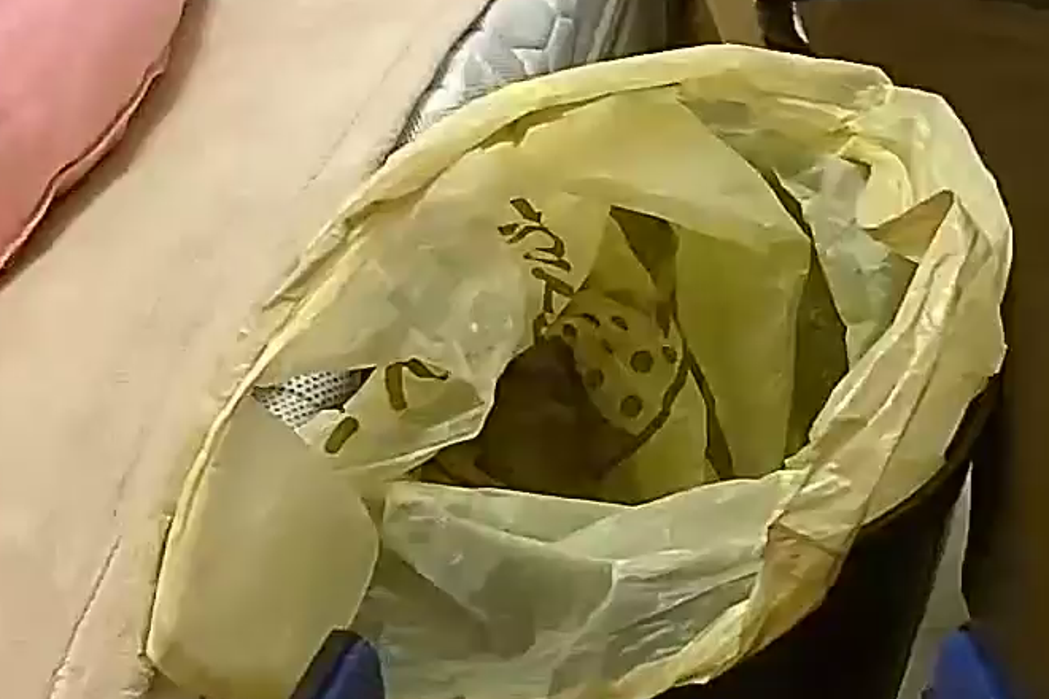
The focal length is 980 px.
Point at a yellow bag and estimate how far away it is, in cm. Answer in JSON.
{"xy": [649, 328], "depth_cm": 36.5}
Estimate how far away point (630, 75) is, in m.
0.317
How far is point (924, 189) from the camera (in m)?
0.292
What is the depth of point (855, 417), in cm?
20.0
